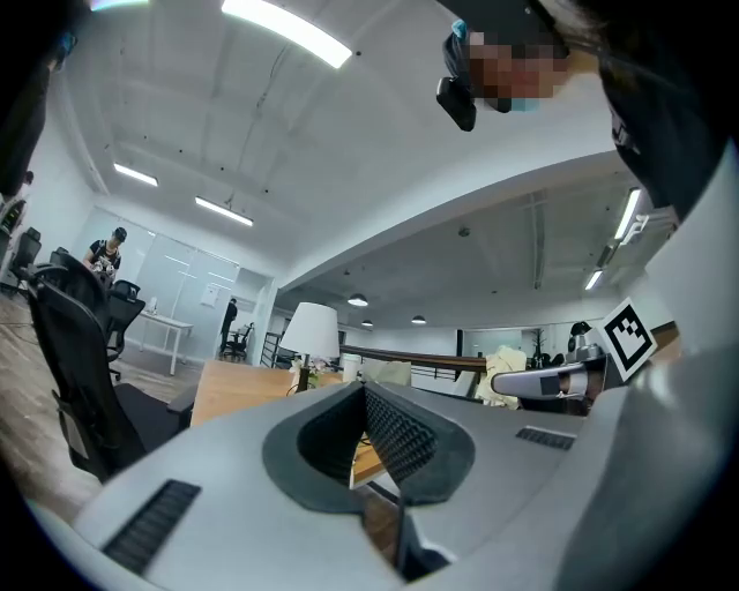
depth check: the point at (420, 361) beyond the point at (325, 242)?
no
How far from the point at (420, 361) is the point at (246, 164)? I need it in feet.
13.4 ft
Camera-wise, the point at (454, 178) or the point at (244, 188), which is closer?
the point at (454, 178)
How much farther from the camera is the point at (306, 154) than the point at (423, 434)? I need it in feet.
7.3 ft
